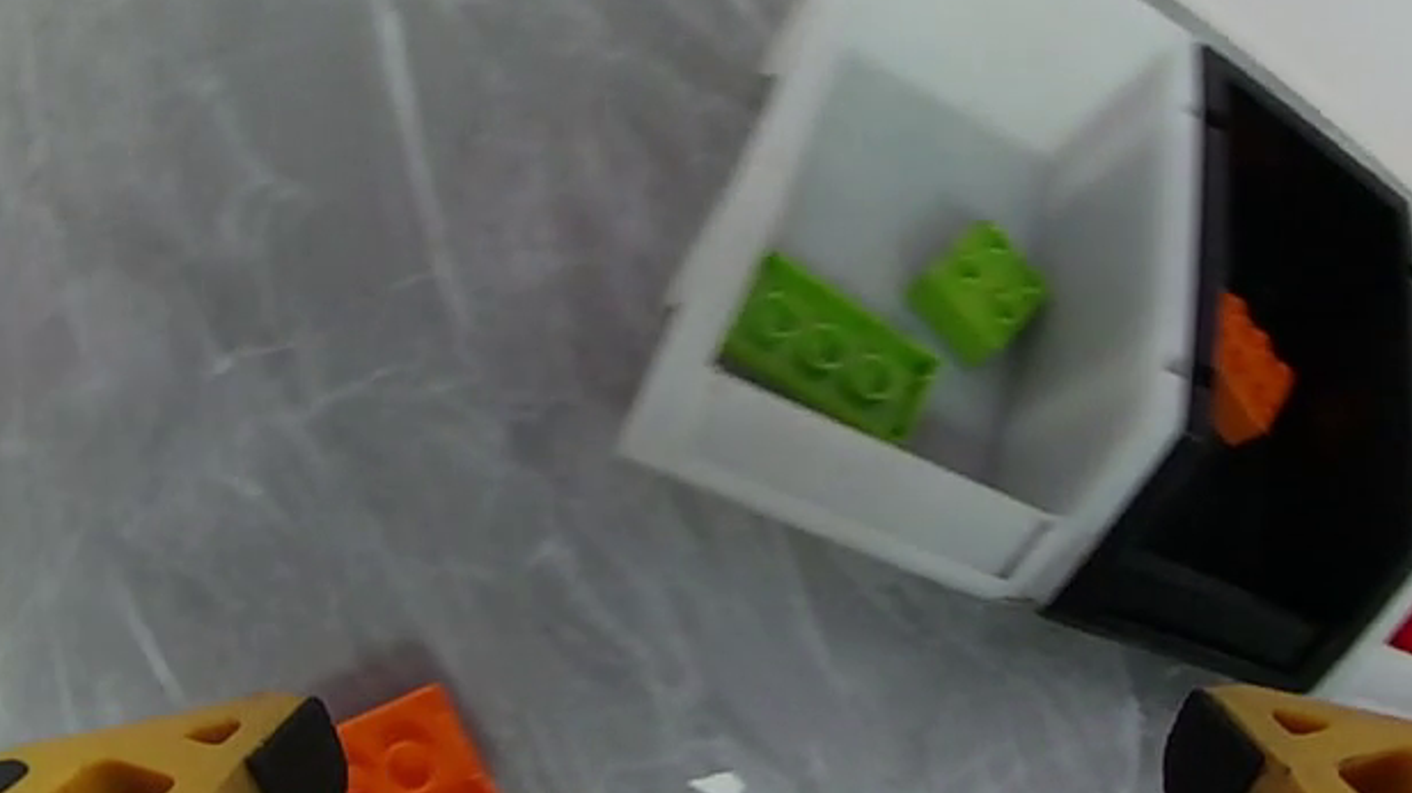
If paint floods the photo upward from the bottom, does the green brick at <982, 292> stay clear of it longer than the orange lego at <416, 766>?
Yes

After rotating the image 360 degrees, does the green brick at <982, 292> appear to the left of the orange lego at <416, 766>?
No

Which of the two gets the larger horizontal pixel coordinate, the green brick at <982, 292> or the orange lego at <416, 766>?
The green brick

